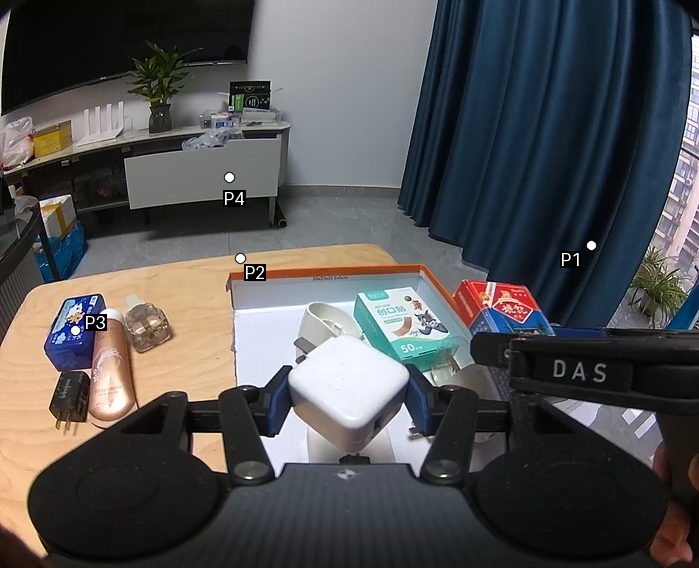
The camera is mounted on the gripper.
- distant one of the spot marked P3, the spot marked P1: The spot marked P1.
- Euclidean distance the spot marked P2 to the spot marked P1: 97.0 centimeters.
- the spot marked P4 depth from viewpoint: 107.7 centimeters.
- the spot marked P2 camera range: 42.6 centimeters.
